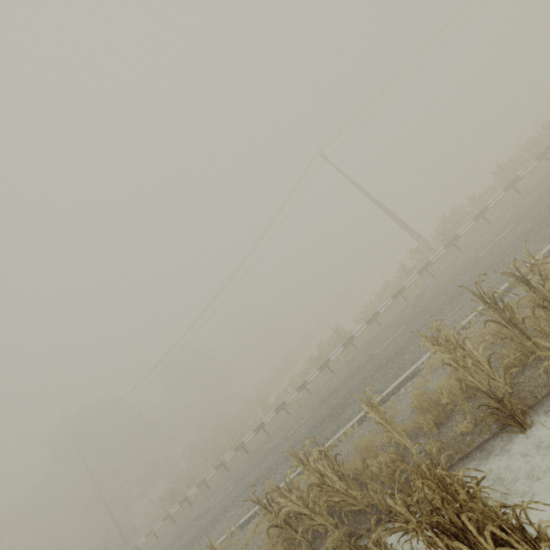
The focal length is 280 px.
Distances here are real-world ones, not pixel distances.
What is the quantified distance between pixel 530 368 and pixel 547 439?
4.17ft

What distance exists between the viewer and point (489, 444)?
16.1ft

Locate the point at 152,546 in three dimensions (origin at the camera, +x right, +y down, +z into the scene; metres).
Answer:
(-8.25, 18.33, 18.53)

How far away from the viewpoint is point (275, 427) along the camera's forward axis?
18.1 m

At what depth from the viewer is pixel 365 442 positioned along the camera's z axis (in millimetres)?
6945

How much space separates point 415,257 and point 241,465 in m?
16.3

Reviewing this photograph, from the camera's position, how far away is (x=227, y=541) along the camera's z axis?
962cm

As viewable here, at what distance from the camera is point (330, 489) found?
6.14 m

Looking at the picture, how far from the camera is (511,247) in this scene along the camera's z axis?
9492mm

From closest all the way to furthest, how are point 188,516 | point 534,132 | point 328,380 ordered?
point 328,380
point 188,516
point 534,132

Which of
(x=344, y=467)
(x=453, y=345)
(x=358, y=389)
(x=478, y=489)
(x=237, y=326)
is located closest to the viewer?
(x=478, y=489)

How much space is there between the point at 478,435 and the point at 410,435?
5.39 feet

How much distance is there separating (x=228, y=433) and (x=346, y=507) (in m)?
25.8

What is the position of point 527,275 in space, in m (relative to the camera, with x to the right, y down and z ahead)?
(7.06, 0.01, 7.70)

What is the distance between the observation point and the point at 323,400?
13.0 m

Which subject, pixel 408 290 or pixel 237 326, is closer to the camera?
pixel 408 290

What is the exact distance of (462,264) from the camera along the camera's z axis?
12.4 meters

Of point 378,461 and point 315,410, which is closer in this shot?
point 378,461

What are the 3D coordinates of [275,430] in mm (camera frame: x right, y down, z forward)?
(26, 9369, 16609)

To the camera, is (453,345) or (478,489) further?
(453,345)

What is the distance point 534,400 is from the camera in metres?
4.82
